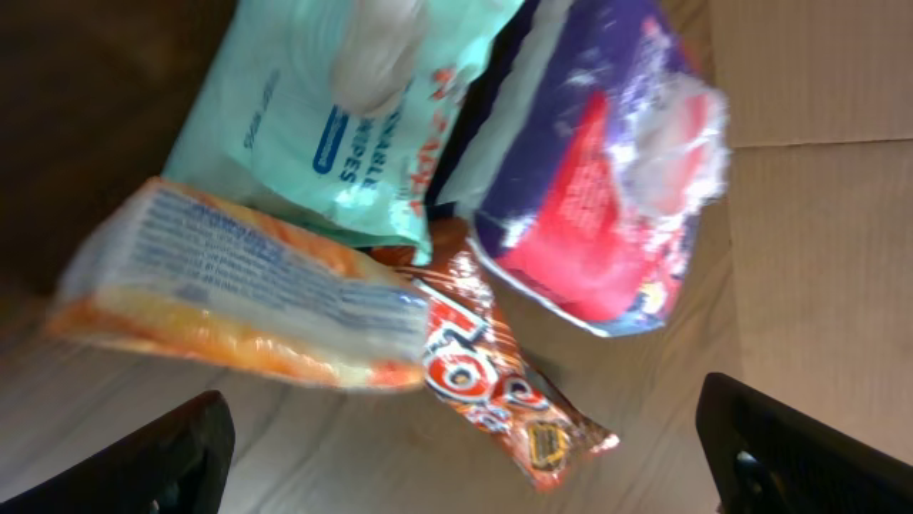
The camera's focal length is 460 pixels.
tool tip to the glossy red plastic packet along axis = 68 millimetres.
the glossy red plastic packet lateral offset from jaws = Right: 10 millimetres.
